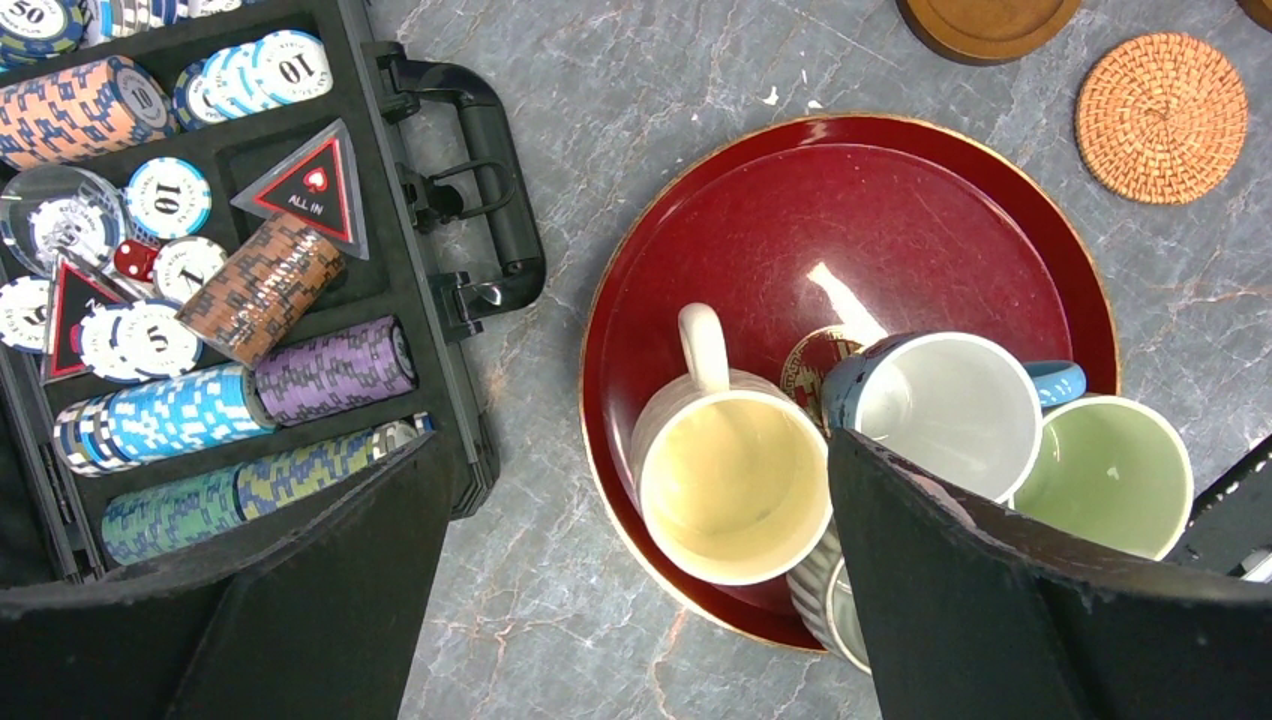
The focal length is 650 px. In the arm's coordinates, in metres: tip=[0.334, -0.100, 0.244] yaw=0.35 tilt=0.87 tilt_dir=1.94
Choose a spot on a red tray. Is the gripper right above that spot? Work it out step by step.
Red tray: pixel (840, 225)
Spot straight below the gripper: (652, 389)
Gap right in the picture ≈ 0.110 m
Gap up in the picture ≈ 0.095 m
Picture right, in the arm's axes = (cos(yaw), sin(yaw)) = (cos(0.35), sin(0.35)) = (0.939, 0.343)
Picture up, in the arm's axes = (-sin(yaw), cos(yaw)) = (-0.343, 0.939)
Move = gap right × picture right + gap up × picture up = 0.110 × (0.939, 0.343) + 0.095 × (-0.343, 0.939) = (0.071, 0.127) m
Target = tip + move = (0.334, -0.100) + (0.071, 0.127) = (0.405, 0.027) m
Distance to move = √(0.071² + 0.127²) = 0.145 m
Lined up (within 0.02 m)? 0.145 ≥ 0.02, so no
